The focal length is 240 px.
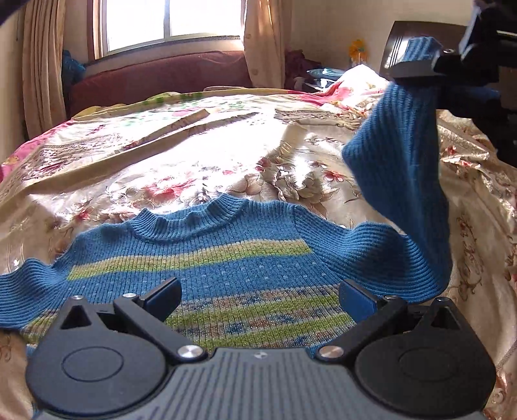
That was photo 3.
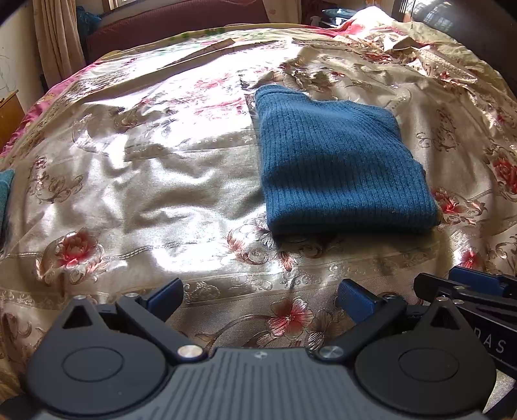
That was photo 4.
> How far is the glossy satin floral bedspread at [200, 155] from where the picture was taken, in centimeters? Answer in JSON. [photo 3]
{"answer_cm": 46.1}
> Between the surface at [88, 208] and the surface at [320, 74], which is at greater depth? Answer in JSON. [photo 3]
{"answer": "surface at [320, 74]"}
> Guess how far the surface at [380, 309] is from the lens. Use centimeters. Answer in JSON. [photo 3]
{"answer_cm": 8.2}
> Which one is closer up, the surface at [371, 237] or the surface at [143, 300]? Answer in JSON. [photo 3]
{"answer": "surface at [143, 300]"}
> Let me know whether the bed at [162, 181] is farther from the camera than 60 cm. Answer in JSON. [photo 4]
{"answer": false}
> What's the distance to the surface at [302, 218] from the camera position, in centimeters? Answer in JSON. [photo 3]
{"answer_cm": 29.1}
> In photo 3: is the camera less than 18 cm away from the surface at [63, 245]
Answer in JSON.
{"answer": false}
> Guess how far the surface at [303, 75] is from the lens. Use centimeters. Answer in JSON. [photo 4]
{"answer_cm": 41.6}
